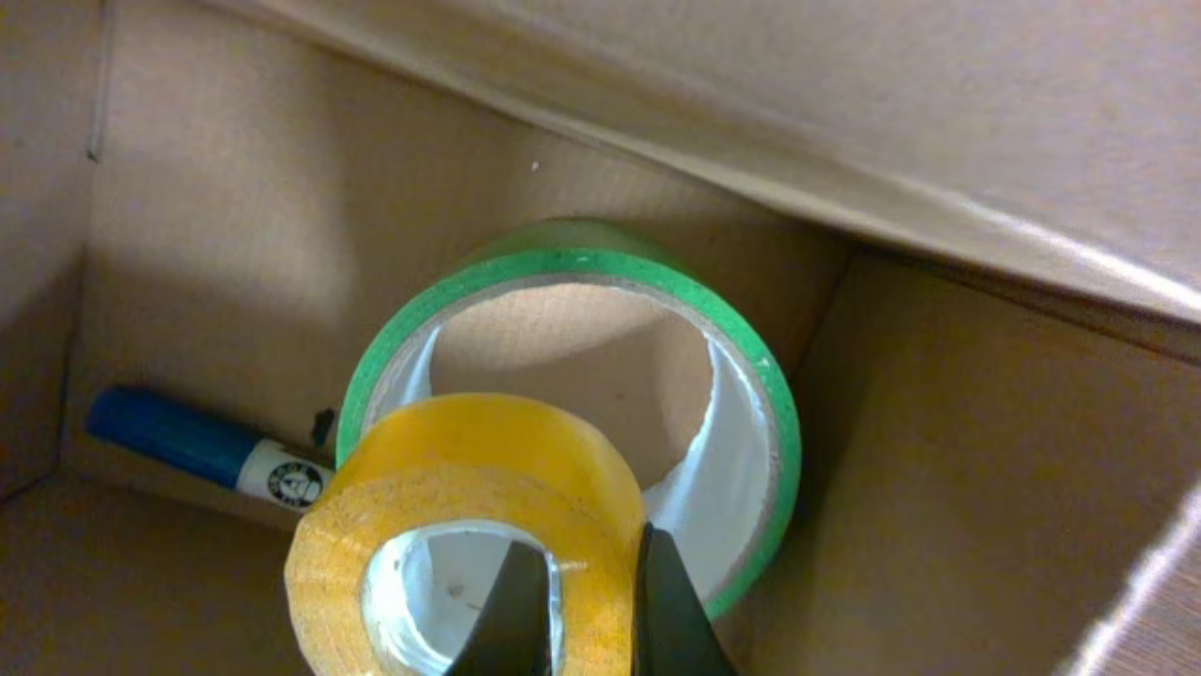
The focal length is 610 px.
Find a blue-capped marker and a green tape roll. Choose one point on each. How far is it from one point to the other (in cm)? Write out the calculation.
Blue-capped marker: pixel (164, 430), depth ≈ 15.5 cm
Green tape roll: pixel (582, 252), depth ≈ 10.6 cm
Gap across the image ≈ 11.5 cm
Depth gap = 15.5 - 10.6 = 4.9 cm
Straight-line distance = √(gap across the image² + depth gap²) = √(11.5² + 4.9²) = 12.5 cm
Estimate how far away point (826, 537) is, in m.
0.127
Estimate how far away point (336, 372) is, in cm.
16.2
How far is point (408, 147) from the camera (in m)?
0.146
